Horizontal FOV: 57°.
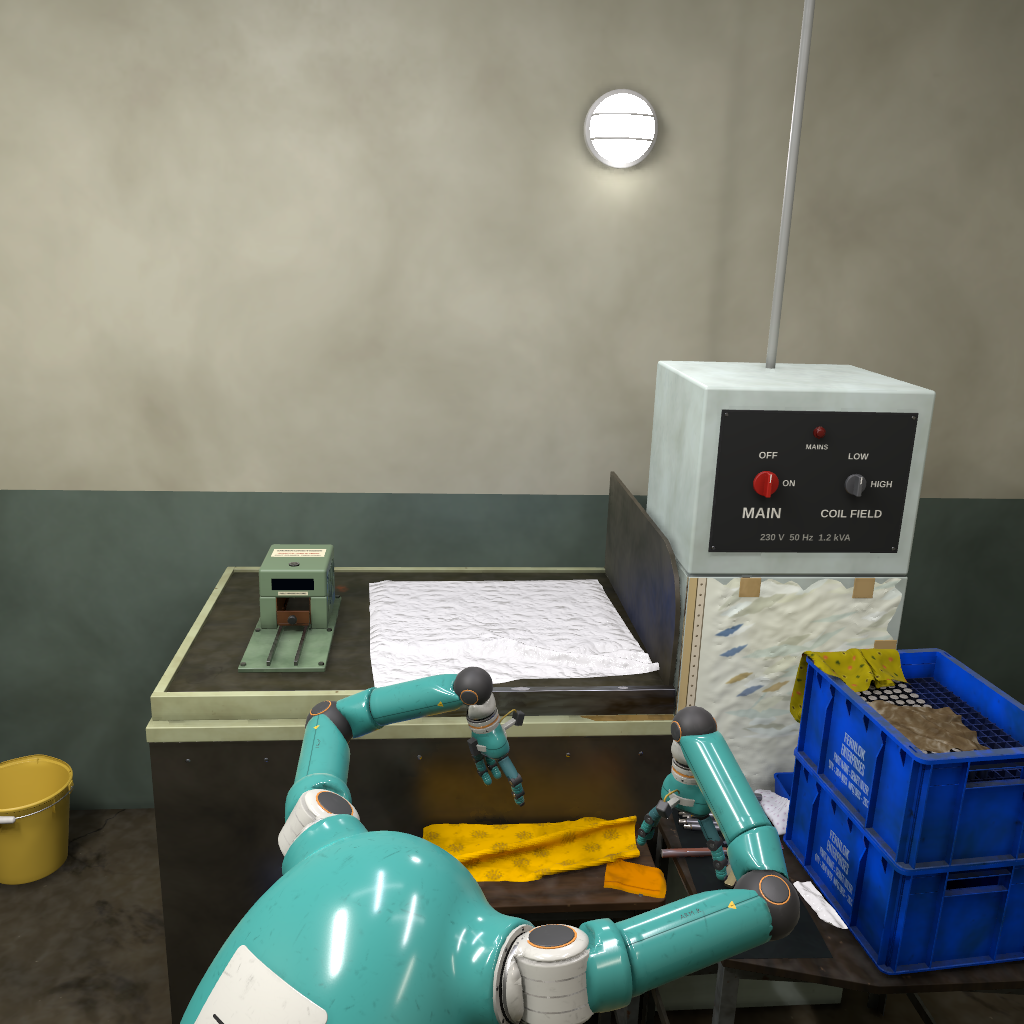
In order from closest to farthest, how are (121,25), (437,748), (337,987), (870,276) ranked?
(337,987) → (437,748) → (121,25) → (870,276)

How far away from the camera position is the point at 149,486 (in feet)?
9.028

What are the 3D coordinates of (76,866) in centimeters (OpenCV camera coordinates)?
(-126.0, 102.6, 275.4)

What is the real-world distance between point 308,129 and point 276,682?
1.459m

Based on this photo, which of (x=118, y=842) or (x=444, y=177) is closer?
(x=444, y=177)

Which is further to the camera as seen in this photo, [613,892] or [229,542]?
[229,542]

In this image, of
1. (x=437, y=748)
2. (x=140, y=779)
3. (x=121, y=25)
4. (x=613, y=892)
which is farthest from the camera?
(x=140, y=779)

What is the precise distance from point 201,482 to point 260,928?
5.742 ft

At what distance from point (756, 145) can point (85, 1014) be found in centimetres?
279.4

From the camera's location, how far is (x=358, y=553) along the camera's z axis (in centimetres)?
286.3

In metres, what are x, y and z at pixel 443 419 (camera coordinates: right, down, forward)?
(-0.200, -0.269, 2.772)

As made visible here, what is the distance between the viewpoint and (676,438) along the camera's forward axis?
82.31 inches

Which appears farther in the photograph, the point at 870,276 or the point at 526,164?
the point at 870,276

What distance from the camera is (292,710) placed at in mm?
2000

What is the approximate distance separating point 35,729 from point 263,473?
3.580 feet

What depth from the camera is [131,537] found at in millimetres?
2789

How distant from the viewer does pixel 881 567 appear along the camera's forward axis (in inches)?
79.75

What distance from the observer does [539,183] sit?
102.84 inches

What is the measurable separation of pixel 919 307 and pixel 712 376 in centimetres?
114.0

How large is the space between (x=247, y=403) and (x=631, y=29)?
1456 millimetres

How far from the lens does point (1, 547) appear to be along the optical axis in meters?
2.764

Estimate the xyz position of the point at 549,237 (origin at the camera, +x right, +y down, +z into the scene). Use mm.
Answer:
(105, -766, 2655)

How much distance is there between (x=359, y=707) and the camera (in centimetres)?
177.8
